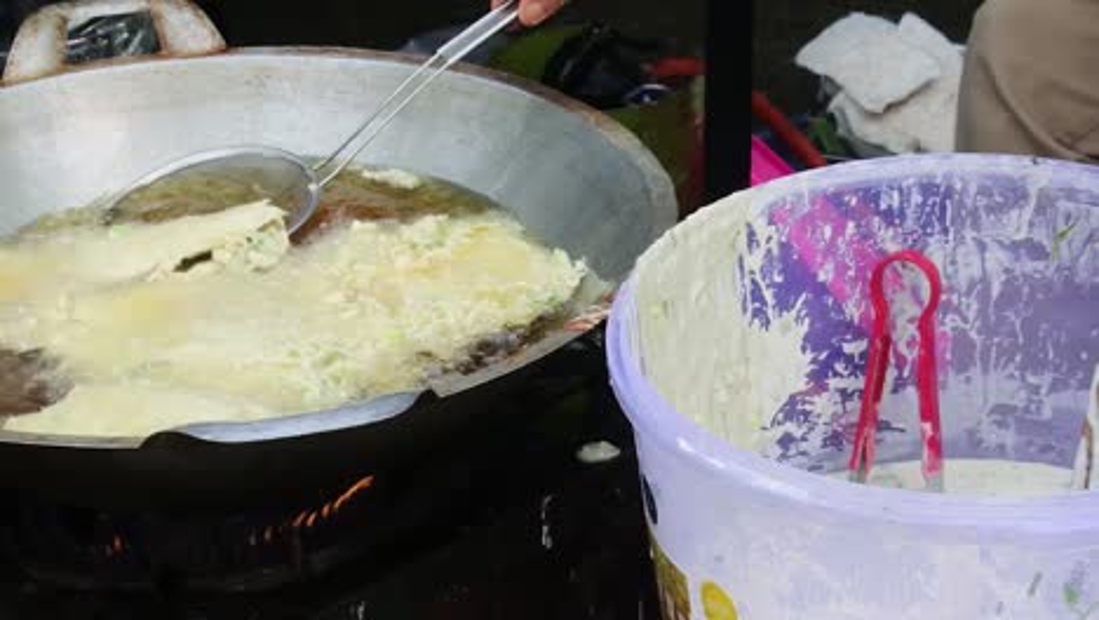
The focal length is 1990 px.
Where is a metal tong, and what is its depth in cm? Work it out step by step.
Pixel: (884, 365)
Opposite edges: (907, 250), (926, 487)
Span in pixels = √((926 − 907)² + (487 − 250)²) = 238 px
Physical span ≈ 17.0 cm
Depth = focal length × physical span ÷ span in pixels = 1990 × 17.0 ÷ 238 = 142.1 cm
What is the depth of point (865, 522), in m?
1.132
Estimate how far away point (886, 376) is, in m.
1.434
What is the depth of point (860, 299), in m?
1.418
